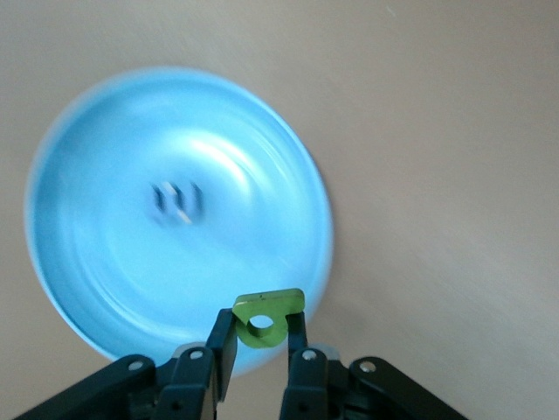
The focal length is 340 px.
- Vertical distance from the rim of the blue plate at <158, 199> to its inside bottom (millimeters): 19 mm
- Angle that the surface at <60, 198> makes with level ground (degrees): 37 degrees
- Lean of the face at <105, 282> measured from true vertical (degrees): 73 degrees
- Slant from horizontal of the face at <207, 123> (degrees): 16 degrees
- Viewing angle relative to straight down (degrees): 8 degrees
